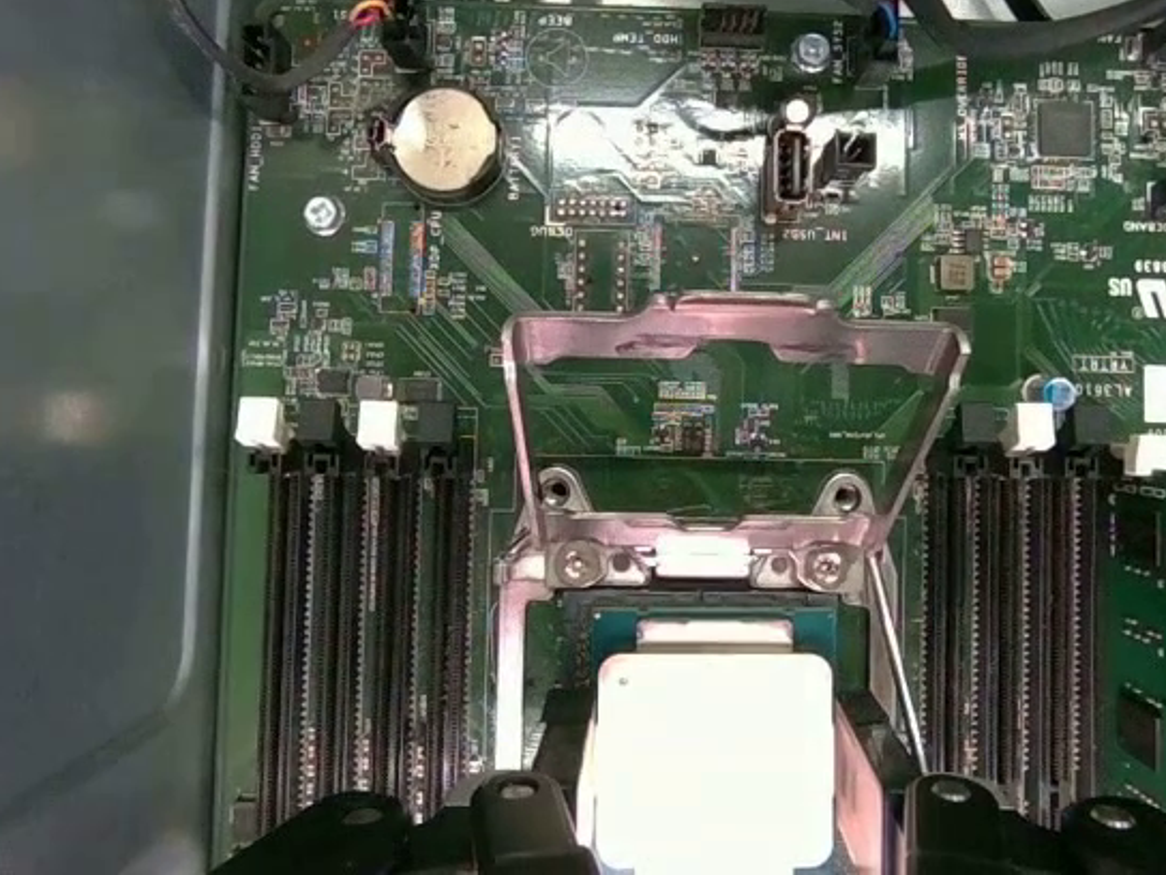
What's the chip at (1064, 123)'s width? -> 1.1 centimetres
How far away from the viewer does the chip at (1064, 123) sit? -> 17.0 centimetres
